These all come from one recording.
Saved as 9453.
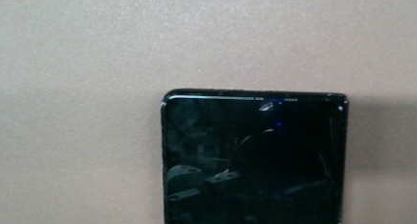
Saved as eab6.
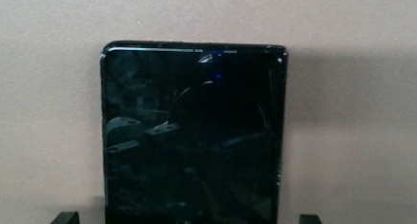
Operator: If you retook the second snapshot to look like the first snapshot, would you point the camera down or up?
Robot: up
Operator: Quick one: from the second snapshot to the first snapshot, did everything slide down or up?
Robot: down
